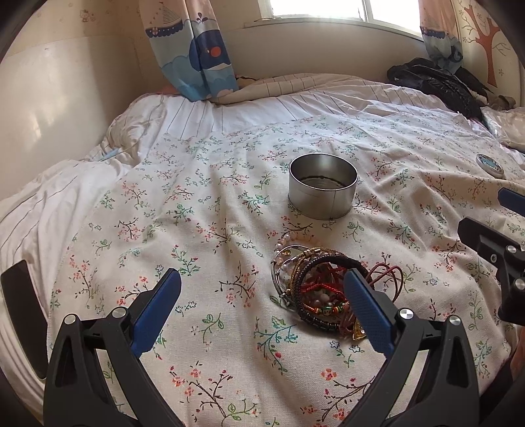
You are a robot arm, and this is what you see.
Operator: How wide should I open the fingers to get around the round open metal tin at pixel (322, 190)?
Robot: 9.1 cm
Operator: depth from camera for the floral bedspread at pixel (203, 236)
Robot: 27.2 cm
